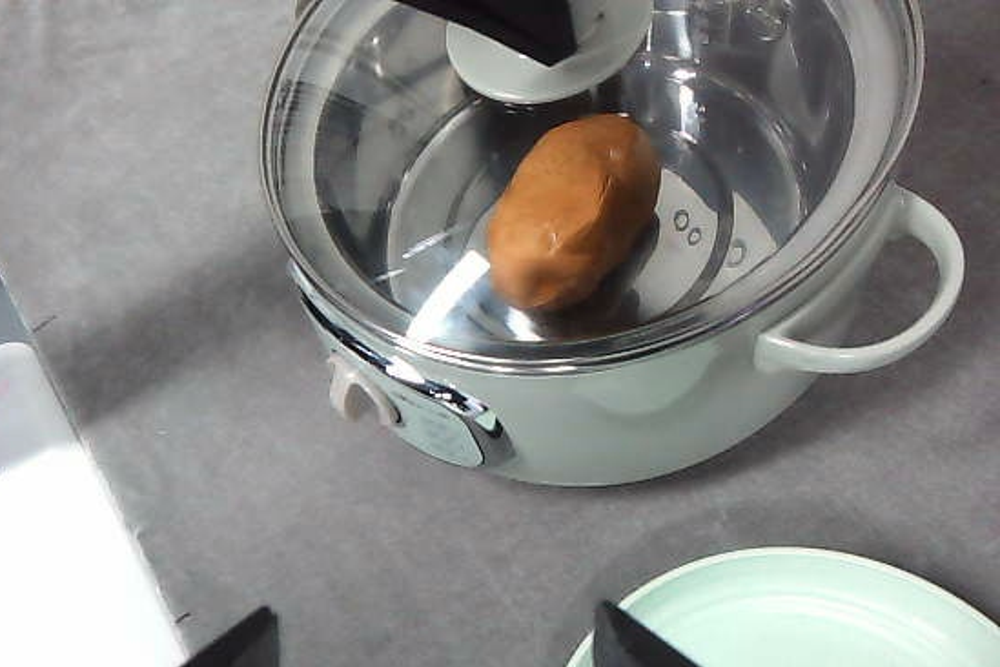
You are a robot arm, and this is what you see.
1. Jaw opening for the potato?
59 mm
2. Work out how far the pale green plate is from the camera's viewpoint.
331 mm
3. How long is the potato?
90 mm
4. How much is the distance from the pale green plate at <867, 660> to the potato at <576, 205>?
216 mm
